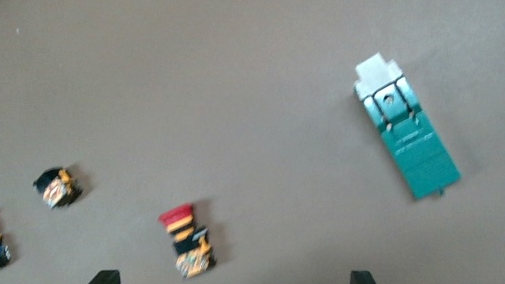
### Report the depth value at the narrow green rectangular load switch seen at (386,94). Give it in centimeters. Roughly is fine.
34

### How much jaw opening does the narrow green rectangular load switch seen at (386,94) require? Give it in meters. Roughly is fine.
0.04

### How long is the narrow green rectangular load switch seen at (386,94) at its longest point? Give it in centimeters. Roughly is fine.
13

